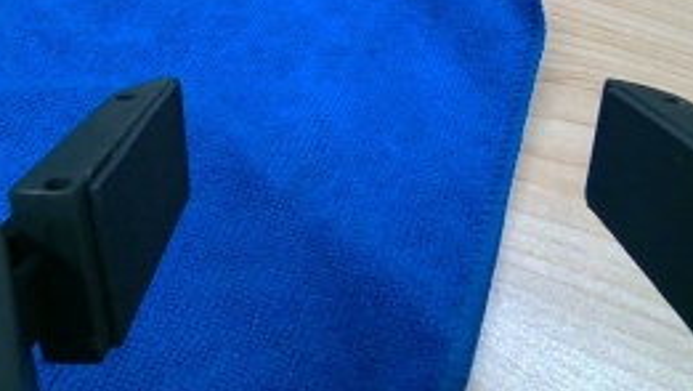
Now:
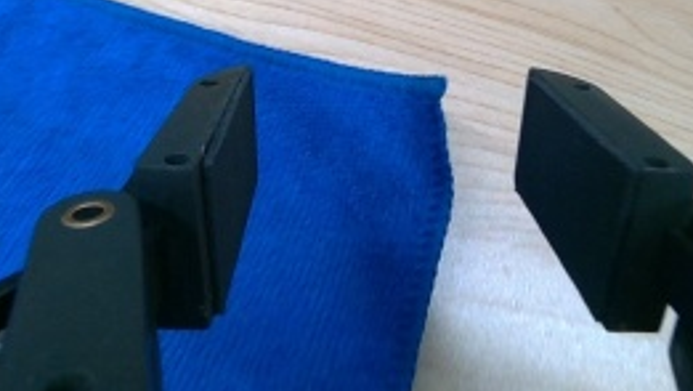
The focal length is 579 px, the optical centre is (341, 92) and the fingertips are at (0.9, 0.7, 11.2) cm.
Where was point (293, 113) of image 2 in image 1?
out of view
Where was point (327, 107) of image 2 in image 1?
out of view
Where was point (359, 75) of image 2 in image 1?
out of view
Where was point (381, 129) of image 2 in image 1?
out of view
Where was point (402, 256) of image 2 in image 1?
[507, 75]
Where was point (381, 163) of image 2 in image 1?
[489, 19]
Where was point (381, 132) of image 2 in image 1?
[487, 1]
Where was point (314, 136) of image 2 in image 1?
[435, 7]
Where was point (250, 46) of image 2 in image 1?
out of view
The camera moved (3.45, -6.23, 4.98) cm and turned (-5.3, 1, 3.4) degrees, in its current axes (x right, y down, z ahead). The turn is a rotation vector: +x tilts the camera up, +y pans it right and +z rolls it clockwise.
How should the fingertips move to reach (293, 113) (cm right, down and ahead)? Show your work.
Same point in image 1: out of view, so can't triangulate
Depth by eye: about 15.5 cm
Right of the camera = (x - centre x) * depth / focal length = (293 - 341) * 15.5 / 579 = -1.3 cm
Down from the camera = (y - centre y) * depth / focal length = (113 - 92) * 15.5 / 579 = 0.6 cm
Offset = (right, down, depth) - fingertips = (-1.3, 0.6, 15.5) - (0.9, 0.7, 11.2) = (-2.2, -0.1, 4.3) cm
Would the fingertips close on that exact spot? no
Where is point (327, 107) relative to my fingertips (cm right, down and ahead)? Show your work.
Same point in image 1: out of view, so can't triangulate
Depth by eye: about 15.3 cm
Right of the camera = (x - centre x) * depth / focal length = (327 - 341) * 15.3 / 579 = -0.4 cm
Down from the camera = (y - centre y) * depth / focal length = (107 - 92) * 15.3 / 579 = 0.4 cm
Offset = (right, down, depth) - fingertips = (-0.4, 0.4, 15.3) - (0.9, 0.7, 11.2) = (-1.3, -0.3, 4.1) cm
Would the fingertips close on that exact spot? no
